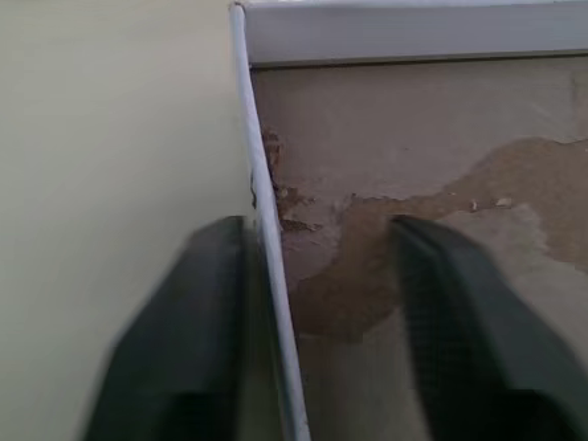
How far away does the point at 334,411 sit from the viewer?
9.3 cm

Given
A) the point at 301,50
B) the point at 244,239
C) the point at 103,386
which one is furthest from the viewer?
the point at 301,50

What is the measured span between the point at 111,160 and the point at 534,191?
92 mm

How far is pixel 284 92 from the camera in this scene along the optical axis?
0.377 feet

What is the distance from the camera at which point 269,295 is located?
84 mm

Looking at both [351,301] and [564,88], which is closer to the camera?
[351,301]

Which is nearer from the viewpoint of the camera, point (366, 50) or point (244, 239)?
point (244, 239)

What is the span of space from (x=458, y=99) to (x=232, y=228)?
0.225 feet

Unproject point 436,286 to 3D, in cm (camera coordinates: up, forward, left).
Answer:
(-1.0, 7.8, -2.1)

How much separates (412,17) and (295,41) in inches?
1.03

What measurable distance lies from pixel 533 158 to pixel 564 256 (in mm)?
23

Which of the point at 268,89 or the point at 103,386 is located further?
the point at 268,89

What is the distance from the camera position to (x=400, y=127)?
4.66 inches

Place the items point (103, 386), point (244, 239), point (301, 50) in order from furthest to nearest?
1. point (301, 50)
2. point (244, 239)
3. point (103, 386)

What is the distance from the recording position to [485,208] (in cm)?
11.4

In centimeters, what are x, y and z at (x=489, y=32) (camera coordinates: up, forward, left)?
(4.4, 12.1, -4.5)

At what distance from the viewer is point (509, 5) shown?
11.5cm

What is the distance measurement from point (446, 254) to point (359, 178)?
3.7 centimetres

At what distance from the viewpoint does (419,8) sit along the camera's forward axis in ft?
0.367

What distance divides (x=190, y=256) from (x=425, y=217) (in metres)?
0.055

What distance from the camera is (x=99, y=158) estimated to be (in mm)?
108

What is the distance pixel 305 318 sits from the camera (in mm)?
99

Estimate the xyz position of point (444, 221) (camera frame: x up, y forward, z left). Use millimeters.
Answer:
(0, 112, -32)
